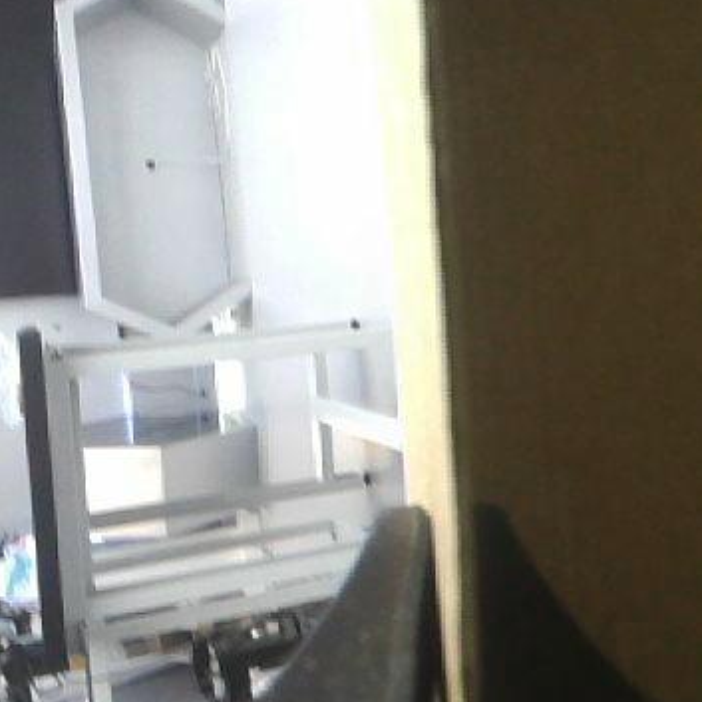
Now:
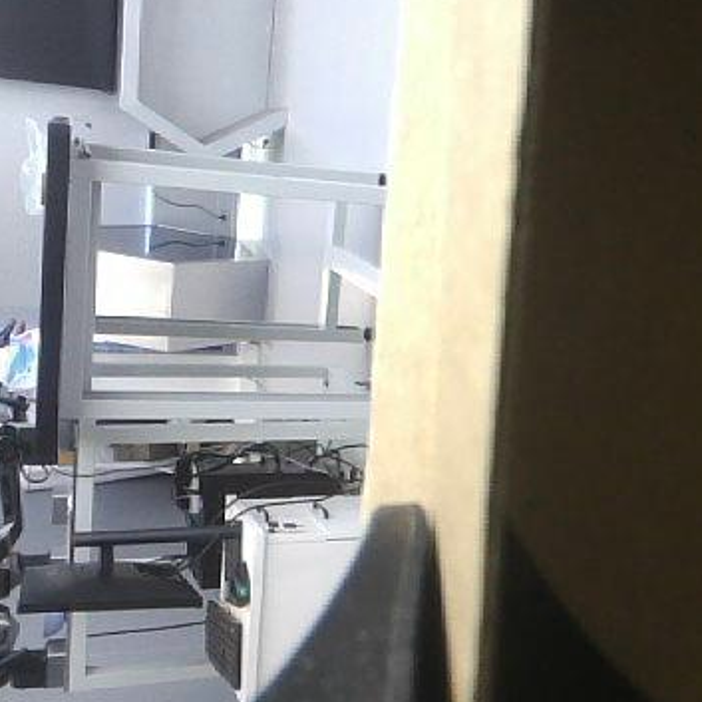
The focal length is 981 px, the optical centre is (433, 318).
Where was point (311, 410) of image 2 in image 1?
[322, 566]
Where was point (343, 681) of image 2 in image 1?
on the gripper
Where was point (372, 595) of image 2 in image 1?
on the gripper
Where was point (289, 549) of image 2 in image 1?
out of view
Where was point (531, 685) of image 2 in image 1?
on the gripper
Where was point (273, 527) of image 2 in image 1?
hidden
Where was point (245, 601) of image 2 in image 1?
out of view
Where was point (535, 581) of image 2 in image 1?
on the gripper
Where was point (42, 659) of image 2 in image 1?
out of view
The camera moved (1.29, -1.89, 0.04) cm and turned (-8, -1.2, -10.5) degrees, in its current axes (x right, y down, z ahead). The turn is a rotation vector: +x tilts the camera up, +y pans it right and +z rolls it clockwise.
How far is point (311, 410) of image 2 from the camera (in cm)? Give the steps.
Match in image 1: (322, 566)
Lens distortion: small
Corrected for the turn = (322, 566) rotated by (8, 1.2, 10.5) degrees = (315, 403)
Parallax in y = 403 - 410 = -7 px, too small to triangulate
Estimated depth ≈ 324.7 cm
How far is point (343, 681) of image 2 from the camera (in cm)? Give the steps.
Match in image 1: it moves with the camera, so can't triangulate
Estimated depth ≈ 8.0 cm
